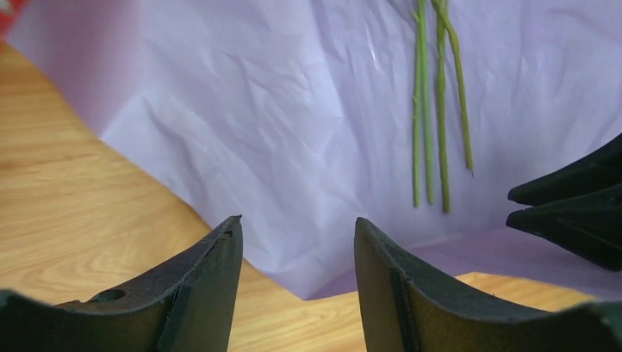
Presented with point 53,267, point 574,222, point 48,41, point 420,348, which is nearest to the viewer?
point 420,348

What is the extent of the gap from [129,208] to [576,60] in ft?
1.645

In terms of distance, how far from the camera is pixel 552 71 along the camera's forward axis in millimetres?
431

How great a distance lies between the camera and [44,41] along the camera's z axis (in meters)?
0.239

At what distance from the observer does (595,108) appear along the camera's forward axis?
1.454ft

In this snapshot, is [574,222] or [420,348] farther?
[574,222]

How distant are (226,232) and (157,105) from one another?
0.171 m

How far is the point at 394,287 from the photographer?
87mm

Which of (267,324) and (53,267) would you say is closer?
(53,267)

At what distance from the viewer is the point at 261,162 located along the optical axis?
298 millimetres

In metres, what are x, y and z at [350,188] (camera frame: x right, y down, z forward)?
(0.035, 0.012, 0.340)

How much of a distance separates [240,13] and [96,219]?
7.71 inches

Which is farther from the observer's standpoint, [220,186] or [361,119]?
[361,119]

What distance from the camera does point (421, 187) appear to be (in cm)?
37.5

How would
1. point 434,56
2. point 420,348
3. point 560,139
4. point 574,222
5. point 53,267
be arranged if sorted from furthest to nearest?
point 560,139
point 434,56
point 574,222
point 53,267
point 420,348

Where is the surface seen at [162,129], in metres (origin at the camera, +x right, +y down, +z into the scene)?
(-0.104, -0.032, 0.256)

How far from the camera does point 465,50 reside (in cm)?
39.1

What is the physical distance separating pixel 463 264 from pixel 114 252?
0.298 metres

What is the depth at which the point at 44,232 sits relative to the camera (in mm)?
257

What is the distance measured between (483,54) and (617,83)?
184 mm

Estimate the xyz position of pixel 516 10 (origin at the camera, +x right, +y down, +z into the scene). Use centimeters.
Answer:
(22.6, -18.3, 41.5)

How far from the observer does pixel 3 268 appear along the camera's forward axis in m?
0.248

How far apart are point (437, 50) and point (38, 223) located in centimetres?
37.7
